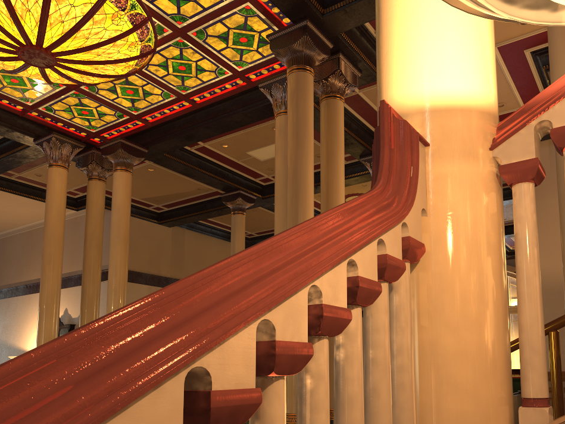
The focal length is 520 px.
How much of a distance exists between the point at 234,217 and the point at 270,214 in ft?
9.87

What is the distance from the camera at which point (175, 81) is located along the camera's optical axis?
30.0ft

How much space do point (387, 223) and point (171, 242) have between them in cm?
1567

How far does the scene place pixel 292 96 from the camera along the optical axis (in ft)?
23.5

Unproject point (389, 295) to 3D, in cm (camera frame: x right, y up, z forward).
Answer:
(26, -20, 123)

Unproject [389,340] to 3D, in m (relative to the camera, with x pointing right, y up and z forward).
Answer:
(0.24, -0.28, 1.09)

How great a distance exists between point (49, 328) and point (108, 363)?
1001 cm

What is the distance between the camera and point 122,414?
0.51 meters

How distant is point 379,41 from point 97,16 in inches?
250

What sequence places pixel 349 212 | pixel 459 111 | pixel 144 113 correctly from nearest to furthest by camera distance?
pixel 349 212
pixel 459 111
pixel 144 113

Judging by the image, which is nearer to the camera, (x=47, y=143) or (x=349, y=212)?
(x=349, y=212)

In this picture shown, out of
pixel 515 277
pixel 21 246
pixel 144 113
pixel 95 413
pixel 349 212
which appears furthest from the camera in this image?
pixel 515 277

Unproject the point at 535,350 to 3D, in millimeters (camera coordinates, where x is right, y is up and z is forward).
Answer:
(637, -339, 1215)

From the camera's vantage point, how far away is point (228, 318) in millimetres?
668

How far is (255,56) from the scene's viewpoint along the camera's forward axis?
845cm

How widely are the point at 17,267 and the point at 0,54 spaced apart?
11720 millimetres

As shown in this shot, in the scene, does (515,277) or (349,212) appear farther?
(515,277)

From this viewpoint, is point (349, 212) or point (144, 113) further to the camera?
point (144, 113)

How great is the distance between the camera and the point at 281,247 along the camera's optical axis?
85cm

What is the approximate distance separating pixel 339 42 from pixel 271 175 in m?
5.72

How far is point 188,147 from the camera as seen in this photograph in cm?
1161

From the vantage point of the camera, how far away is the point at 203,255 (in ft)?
56.9

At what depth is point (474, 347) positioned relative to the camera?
4.00 feet
